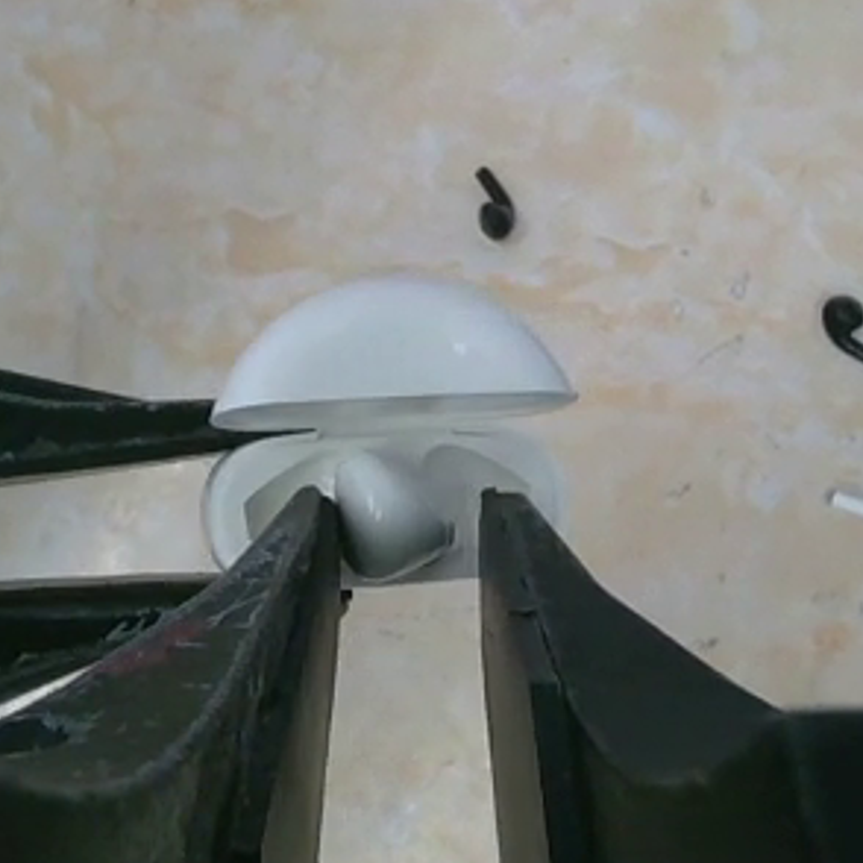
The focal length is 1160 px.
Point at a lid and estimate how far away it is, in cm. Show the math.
Location: (383, 350)
Edges: (245, 353), (547, 353)
Span in pixels = 547 - 245 = 302 px
Real span ≈ 3.8 cm
Distance = focal length · real span / span in pixels = 1160 · 3.8 / 302 = 14.6 cm
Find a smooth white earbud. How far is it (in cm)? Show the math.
Location: (397, 532)
Edges: (356, 457), (411, 567)
Span in pixels = √((411 - 356)² + (567 - 457)²) = 123 px
Real span ≈ 1.6 cm
Distance = focal length · real span / span in pixels = 1160 · 1.6 / 123 = 15.1 cm
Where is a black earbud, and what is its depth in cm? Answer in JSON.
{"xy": [846, 315], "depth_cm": 41.9}
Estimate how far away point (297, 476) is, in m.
0.152
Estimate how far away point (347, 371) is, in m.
0.144
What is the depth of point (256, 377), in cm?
14.4
